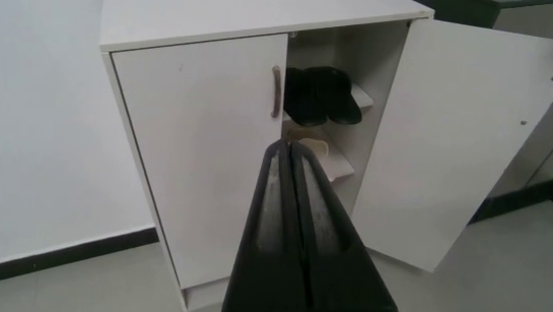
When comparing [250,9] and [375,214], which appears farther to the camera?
[375,214]

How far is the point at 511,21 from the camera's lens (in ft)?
2.075

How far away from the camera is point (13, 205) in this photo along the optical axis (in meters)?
0.812

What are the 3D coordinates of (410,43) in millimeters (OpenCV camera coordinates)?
(228, -192, 585)

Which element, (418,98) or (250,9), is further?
(418,98)

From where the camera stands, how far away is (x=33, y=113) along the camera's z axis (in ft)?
2.263

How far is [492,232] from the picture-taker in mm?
1209

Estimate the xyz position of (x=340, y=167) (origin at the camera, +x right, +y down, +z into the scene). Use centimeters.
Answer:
(16.5, 3.0, 87.9)

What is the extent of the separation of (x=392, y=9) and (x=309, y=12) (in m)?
0.136

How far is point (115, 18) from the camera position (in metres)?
0.466

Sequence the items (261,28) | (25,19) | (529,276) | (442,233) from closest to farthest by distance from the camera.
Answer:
(261,28) < (25,19) < (442,233) < (529,276)

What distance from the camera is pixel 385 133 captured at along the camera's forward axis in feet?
2.315

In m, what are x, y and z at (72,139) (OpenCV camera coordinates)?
(-0.477, -0.038, 0.755)

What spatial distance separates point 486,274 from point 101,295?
119.2cm

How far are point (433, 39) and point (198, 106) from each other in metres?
0.401

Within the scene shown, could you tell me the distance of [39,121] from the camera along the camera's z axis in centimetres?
70.4

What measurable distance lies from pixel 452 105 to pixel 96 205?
2.941ft

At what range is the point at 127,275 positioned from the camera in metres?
0.980

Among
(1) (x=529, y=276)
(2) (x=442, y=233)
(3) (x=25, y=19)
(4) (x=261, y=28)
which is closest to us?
(4) (x=261, y=28)

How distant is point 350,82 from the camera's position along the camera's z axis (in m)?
0.737

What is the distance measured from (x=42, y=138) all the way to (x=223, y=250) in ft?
1.590

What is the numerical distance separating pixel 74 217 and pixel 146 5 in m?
0.673

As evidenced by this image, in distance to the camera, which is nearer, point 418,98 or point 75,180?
point 418,98
